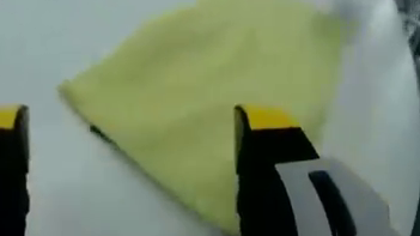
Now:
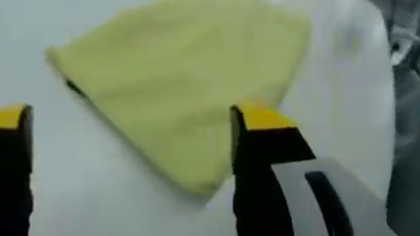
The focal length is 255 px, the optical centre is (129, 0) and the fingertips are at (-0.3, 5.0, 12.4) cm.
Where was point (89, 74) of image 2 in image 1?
[112, 113]
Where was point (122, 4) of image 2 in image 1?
[140, 13]
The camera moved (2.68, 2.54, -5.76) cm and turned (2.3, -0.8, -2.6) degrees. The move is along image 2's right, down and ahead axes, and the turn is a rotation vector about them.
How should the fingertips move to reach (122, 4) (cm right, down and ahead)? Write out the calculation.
Same point in image 1: (140, 13)
Lens distortion: small
With the camera's turn undone = (140, 13) rotated by (-2.3, 0.8, 2.6) degrees = (143, 24)
Parallax in x = 143 - 122 = 21 px
Pixels from centre = 143 - 129 = 14 px
Depth = (focal length * move right - pixels from centre * move ahead) / parallax = (255 * 2.68 - 14 * (-5.76)) / 21 = (683.4 - (-80.64)) / 21 = 764.04 / 21 = 36.4 cm
Right of the camera = (x - centre x) * depth / focal length = (122 - 129) * 36.4 / 255 = -1.0 cm
Down from the camera = (y - centre y) * depth / focal length = (4 - 0) * 36.4 / 255 = 0.6 cm
From the fingertips = (right, down, depth) - fingertips = (-1.0, 0.6, 36.4) - (-0.3, 5.0, 12.4) = (-0.7, -4.4, 24.0) cm
Would closing now pinch that exact spot? no
